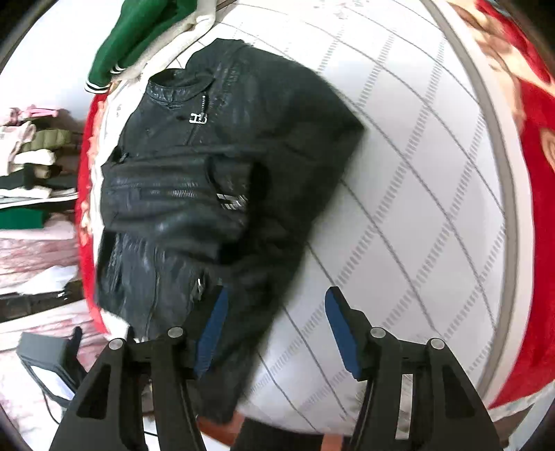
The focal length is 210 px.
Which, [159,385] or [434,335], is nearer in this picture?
[159,385]

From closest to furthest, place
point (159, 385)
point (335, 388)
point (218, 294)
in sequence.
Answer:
point (159, 385) → point (218, 294) → point (335, 388)

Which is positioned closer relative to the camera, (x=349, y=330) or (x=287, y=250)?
(x=349, y=330)

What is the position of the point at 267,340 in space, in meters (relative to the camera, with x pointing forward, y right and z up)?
(0.196, -0.007, -0.106)

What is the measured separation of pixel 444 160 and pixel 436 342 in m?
0.127

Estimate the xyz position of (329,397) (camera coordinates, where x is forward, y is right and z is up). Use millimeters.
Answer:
(167, 56, -166)

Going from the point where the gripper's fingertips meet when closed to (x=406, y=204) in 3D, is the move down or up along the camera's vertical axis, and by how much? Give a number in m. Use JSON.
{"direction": "up", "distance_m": 0.057}

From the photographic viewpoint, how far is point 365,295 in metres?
0.148

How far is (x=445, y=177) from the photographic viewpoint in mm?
115

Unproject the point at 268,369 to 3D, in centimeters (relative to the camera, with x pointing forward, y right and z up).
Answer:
(19.8, -0.7, -14.6)

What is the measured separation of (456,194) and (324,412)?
24.5cm

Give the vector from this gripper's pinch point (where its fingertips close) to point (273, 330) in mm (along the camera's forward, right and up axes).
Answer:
(63, -2, -56)

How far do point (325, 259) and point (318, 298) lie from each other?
3.3 cm

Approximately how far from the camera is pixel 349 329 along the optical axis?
78mm

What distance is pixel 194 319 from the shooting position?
8.3cm

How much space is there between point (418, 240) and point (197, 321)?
0.146 metres

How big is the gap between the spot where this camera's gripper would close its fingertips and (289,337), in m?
0.082

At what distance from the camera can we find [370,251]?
145mm

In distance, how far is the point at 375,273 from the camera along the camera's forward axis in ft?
0.473

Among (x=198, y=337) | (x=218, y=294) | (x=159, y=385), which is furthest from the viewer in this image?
(x=218, y=294)

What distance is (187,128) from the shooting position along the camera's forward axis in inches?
8.07

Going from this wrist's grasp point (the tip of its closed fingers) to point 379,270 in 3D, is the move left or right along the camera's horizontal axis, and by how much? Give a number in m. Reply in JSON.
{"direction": "right", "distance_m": 0.075}

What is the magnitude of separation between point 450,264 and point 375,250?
0.203 ft

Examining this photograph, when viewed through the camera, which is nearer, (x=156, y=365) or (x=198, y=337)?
(x=156, y=365)

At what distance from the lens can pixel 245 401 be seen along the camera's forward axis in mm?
222

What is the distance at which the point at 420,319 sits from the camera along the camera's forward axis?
12.8cm

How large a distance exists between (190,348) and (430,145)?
18.8cm
